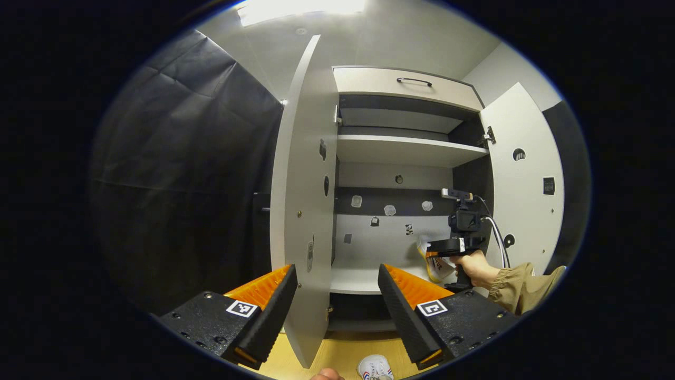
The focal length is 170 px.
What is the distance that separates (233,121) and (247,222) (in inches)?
22.67

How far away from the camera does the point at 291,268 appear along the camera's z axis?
13.6 centimetres

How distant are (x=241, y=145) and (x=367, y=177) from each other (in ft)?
2.044

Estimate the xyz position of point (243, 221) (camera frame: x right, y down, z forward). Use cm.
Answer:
(-46.8, 16.0, 74.3)

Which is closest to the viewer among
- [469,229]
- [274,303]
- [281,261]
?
[274,303]

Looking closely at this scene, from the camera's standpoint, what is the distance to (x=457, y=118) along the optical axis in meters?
0.479

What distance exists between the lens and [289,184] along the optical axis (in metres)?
0.150

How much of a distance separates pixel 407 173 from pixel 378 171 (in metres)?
0.129

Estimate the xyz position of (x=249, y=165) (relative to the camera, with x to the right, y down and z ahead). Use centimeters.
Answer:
(-45.6, -16.5, 78.9)

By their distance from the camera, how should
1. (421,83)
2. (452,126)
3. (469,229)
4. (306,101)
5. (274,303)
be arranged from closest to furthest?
1. (274,303)
2. (306,101)
3. (469,229)
4. (421,83)
5. (452,126)

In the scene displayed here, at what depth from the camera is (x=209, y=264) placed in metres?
0.482

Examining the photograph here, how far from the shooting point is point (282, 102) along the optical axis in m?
1.072

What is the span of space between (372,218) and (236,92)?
0.932 m

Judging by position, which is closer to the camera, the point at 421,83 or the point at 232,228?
the point at 421,83

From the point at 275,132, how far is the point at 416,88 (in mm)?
916

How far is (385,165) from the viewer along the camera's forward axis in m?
0.689

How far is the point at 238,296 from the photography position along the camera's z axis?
76 mm

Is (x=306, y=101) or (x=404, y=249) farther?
(x=404, y=249)

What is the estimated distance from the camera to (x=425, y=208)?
669 mm

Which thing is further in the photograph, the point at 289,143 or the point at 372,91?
the point at 372,91

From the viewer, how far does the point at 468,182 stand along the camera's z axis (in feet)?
1.738

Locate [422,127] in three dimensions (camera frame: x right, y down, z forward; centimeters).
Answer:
(39.7, -34.9, 65.5)

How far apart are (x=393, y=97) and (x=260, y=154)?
767 millimetres
